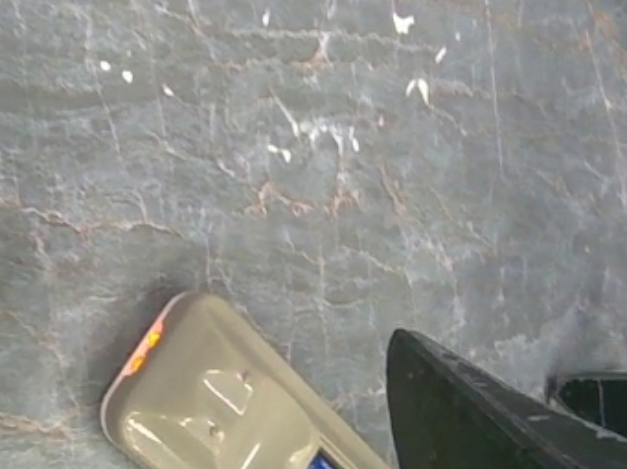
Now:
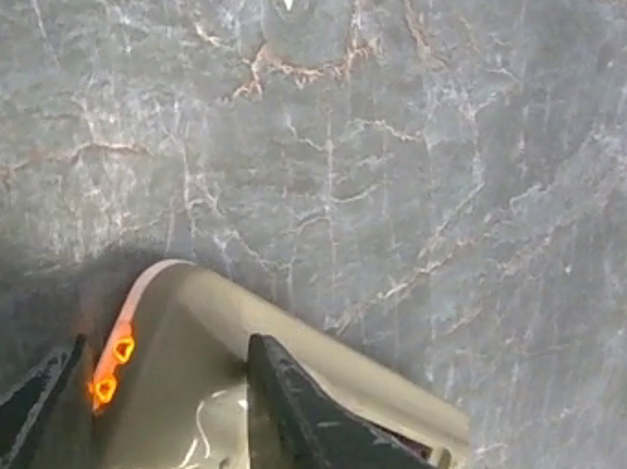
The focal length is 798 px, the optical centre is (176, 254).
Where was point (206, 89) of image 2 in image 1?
[225, 203]
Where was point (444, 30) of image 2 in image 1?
[417, 196]
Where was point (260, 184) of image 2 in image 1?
[264, 277]
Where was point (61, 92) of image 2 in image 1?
[125, 187]
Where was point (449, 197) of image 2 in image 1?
[432, 326]
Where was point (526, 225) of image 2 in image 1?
[515, 369]
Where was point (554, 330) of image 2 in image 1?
out of view
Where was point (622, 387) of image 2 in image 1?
out of view
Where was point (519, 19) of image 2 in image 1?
[487, 198]
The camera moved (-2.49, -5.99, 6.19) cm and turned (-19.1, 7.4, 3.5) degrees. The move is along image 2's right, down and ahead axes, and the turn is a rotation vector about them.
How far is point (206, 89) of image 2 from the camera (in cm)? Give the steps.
In image 1: (225, 203)
Lens distortion: small
Corrected for the turn = (225, 203) rotated by (19.1, -7.4, -3.5) degrees = (108, -81)
Disparity in y = -81 - 89 = -170 px
Pixels from centre = -81 - 254 = -335 px
Depth = (focal length * move down - pixels from centre * move ahead) / disparity = (798 * (-5.99) - (-335) * 6.19) / (-170) = (-4780.02 - (-2073.65)) / (-170) = -2706.37 / (-170) = 15.9 cm
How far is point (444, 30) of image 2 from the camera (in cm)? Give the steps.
In image 1: (417, 196)
Lens distortion: small
Corrected for the turn = (417, 196) rotated by (19.1, -7.4, -3.5) degrees = (310, -96)
Disparity in x = 310 - 444 = -134 px
Pixels from centre = 310 - 176 = 134 px
Depth = (focal length * move right - pixels from centre * move ahead) / disparity = (798 * (-2.49) - 134 * 6.19) / (-134) = (-1987.02 - 829.46) / (-134) = -2816.48 / (-134) = 21.0 cm
